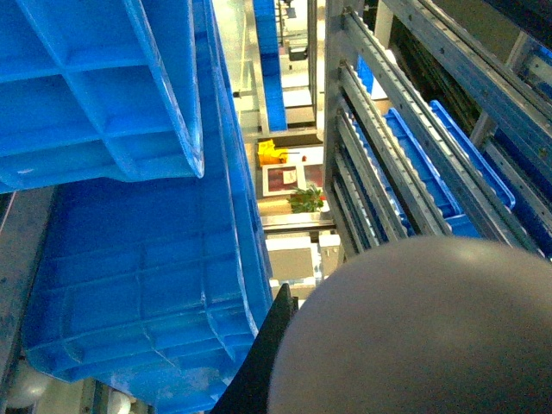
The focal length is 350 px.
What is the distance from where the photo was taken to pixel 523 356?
0.176 feet

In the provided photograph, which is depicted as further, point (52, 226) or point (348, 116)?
point (348, 116)

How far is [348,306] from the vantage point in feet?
0.224

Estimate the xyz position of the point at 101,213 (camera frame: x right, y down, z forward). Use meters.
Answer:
(-0.158, -0.001, 0.299)

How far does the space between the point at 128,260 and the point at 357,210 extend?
915 mm

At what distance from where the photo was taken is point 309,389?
0.063 m

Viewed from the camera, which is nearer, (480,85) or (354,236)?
(480,85)

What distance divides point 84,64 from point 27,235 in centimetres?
19.9

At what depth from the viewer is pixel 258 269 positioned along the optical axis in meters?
0.604

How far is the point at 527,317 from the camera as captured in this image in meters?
0.057

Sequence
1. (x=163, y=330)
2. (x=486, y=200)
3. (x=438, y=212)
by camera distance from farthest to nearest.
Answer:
(x=438, y=212) → (x=486, y=200) → (x=163, y=330)

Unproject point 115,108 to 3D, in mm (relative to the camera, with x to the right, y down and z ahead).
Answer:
(-60, -38, 122)

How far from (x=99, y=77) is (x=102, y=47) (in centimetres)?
1.1

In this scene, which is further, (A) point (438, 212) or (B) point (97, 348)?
(A) point (438, 212)

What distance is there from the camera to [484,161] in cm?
91.6

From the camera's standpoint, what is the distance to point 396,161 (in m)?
0.745

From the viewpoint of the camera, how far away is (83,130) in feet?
0.406

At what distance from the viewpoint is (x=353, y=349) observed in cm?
6.2

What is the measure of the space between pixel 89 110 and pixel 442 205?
2.792 ft

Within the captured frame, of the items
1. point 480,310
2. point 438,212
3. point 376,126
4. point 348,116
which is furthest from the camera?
point 348,116

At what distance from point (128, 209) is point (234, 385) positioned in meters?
0.261

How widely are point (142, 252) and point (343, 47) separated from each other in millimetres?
853

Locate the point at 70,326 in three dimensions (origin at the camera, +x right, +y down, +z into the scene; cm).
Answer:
(-15.1, 8.0, 24.4)
